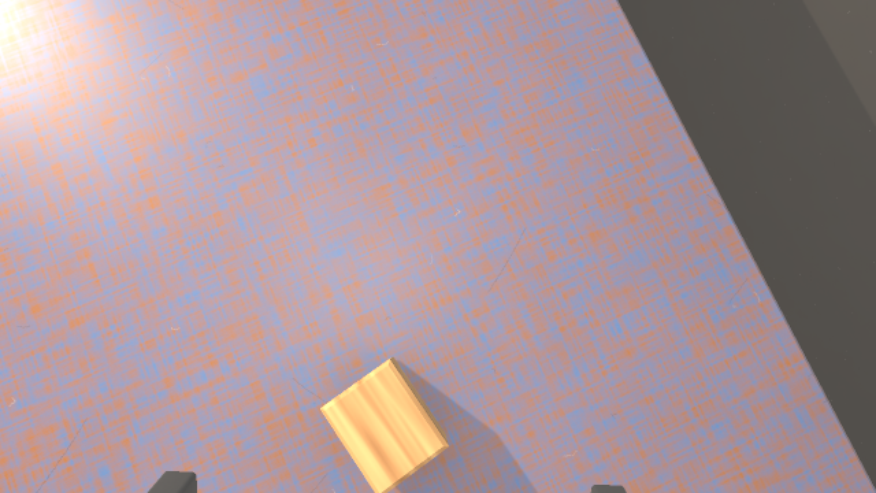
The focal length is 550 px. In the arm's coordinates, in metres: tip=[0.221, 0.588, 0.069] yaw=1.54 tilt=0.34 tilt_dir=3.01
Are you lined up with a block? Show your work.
Block: at (385, 426)
Going straight down, the gripper lands at: (397, 464)
Error right in the image ≈ -0.004 m
Error up in the image ≈ 0.011 m
Image right, in the arm's axes = (cos(yaw), sin(yaw)) = (cos(1.54), sin(1.54)) = (0.031, 1.000)
Image up, in the arm's axes = (-sin(yaw), cos(yaw)) = (-1.000, 0.031)
Move = error right × image right + error up × image up = -0.004 × (0.031, 1.000) + 0.011 × (-1.000, 0.031) = (-0.011, -0.004) m
Target = tip + move = (0.221, 0.588) + (-0.011, -0.004) = (0.210, 0.584) m
Length of the move = √((-0.011)² + (-0.004)²) = 0.012 m
Lined up (within 0.02 m)? 0.012 < 0.02, so yes
